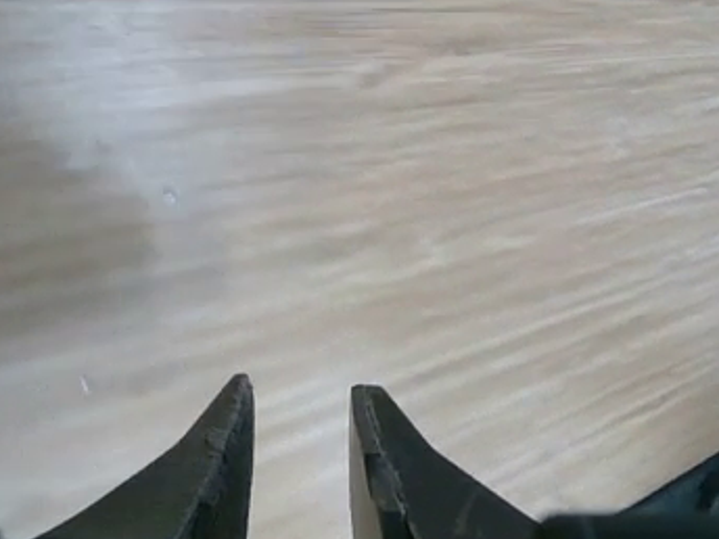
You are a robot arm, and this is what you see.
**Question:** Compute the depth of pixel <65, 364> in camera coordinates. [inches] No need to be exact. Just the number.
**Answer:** 6

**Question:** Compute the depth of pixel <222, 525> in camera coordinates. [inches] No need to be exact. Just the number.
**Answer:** 4

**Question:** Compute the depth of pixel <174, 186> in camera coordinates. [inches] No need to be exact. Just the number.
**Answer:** 6

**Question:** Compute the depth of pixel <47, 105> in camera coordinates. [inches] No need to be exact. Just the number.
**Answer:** 5

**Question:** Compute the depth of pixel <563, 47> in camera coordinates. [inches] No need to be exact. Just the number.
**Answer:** 9

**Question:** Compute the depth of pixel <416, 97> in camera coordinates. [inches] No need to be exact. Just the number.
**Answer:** 8

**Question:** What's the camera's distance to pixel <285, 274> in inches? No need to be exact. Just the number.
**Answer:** 7

